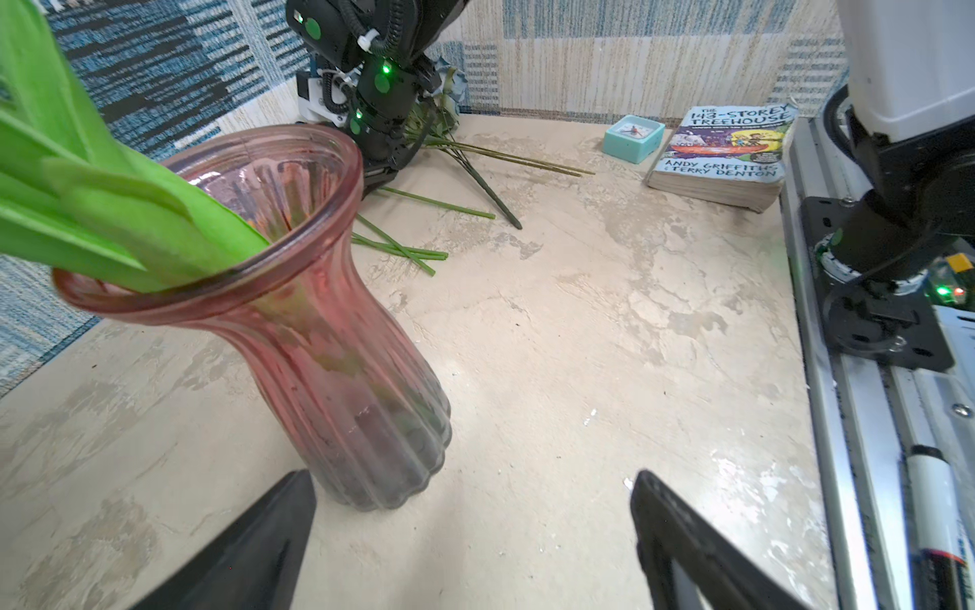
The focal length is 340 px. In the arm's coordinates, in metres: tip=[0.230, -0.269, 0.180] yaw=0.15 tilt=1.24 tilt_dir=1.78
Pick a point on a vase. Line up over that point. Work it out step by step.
Vase: pixel (343, 370)
Spot straight below the gripper: (508, 578)
Offset right in the picture: about -0.061 m
Offset up in the picture: about 0.058 m
Picture right, in the arm's axes = (cos(yaw), sin(yaw)) = (cos(0.15), sin(0.15)) = (0.989, 0.149)
Picture up, in the arm's axes = (-sin(yaw), cos(yaw)) = (-0.149, 0.989)
Move = offset right * picture right + offset up * picture up = -0.061 * (0.989, 0.149) + 0.058 * (-0.149, 0.989) = (-0.069, 0.048) m
Target = tip + move = (0.230, -0.269) + (-0.069, 0.048) = (0.161, -0.221) m
Distance to move = sqrt((-0.069)^2 + 0.048^2) = 0.084 m
Lined up before moving (within 0.02 m)? 0.084 >= 0.02, so no
